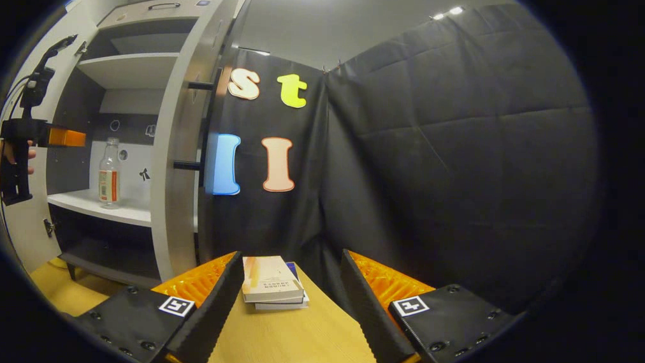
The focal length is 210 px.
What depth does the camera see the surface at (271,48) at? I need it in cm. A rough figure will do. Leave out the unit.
106
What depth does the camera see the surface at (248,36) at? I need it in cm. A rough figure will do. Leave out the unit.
96
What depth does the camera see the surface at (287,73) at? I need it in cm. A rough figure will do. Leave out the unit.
108
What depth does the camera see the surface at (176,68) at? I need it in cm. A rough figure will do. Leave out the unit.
13
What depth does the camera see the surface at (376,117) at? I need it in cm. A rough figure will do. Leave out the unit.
88
